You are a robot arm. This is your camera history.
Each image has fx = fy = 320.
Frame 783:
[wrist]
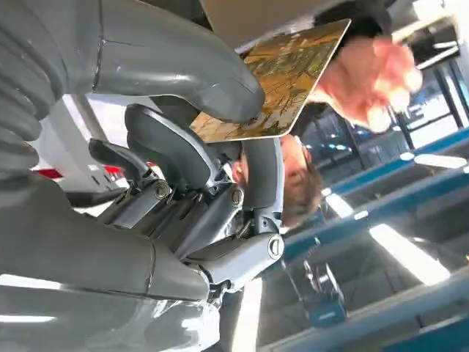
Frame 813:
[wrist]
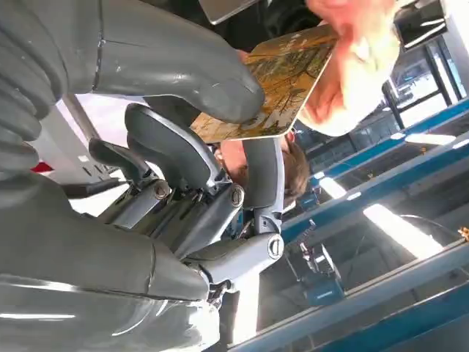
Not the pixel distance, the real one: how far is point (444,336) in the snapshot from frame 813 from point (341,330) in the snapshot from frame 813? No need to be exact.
0.8 m
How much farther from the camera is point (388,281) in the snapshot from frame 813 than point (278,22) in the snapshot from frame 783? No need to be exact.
2.0 m
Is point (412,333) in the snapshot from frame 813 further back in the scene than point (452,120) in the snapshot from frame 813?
Nope
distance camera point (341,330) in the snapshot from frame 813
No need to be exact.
2.5 m
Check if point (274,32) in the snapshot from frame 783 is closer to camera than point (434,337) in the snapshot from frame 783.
Yep
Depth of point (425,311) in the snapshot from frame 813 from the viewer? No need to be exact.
2.0 m
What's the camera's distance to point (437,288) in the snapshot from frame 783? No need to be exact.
2.2 m
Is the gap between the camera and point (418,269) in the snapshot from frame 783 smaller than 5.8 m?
Yep
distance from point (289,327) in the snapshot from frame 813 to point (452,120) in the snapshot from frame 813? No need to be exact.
4.3 m
